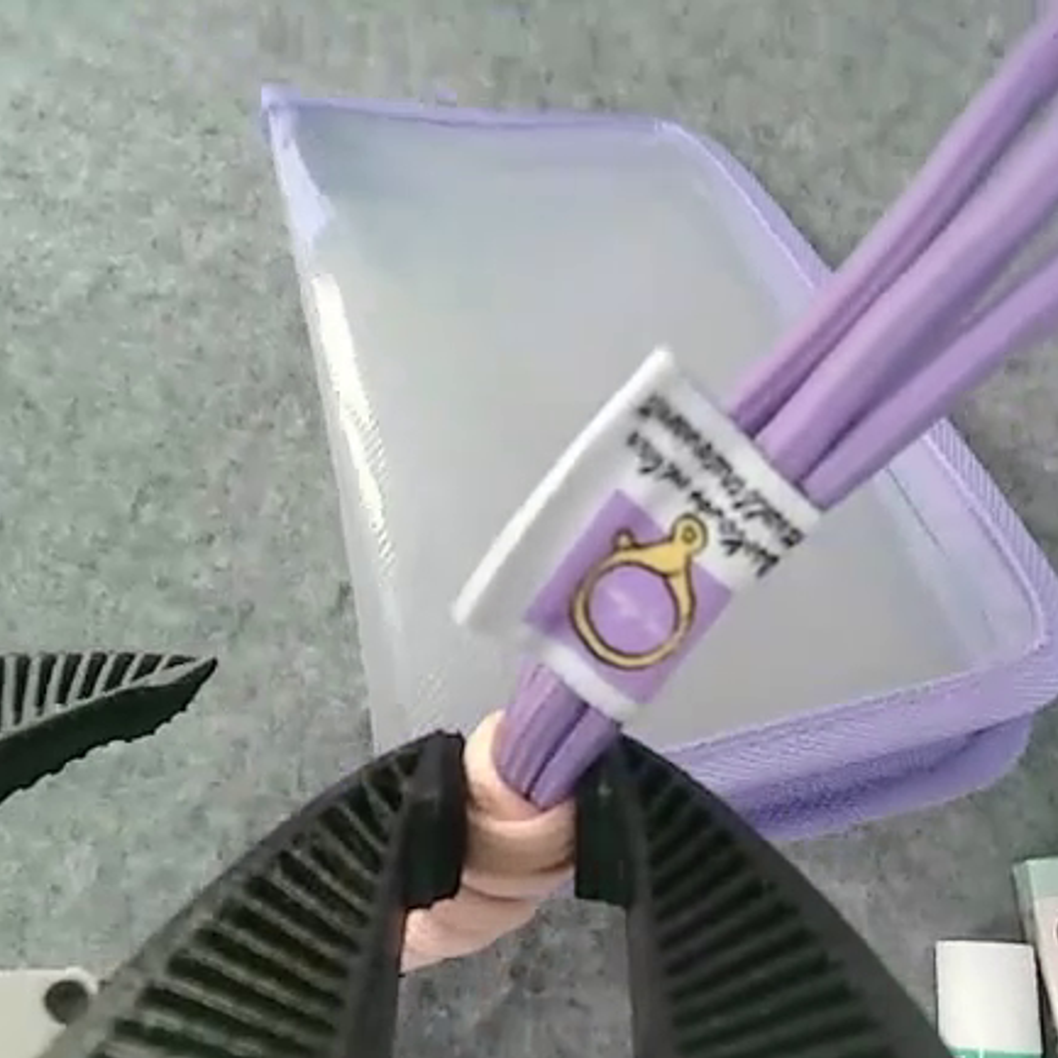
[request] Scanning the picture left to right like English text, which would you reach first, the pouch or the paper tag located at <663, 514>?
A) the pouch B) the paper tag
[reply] A)
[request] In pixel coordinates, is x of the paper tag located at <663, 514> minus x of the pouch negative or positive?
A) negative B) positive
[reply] B)
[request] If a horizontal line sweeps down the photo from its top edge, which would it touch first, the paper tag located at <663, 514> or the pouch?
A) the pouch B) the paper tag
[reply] A)
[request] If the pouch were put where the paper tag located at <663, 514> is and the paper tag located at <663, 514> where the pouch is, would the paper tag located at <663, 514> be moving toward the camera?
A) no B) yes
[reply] A)
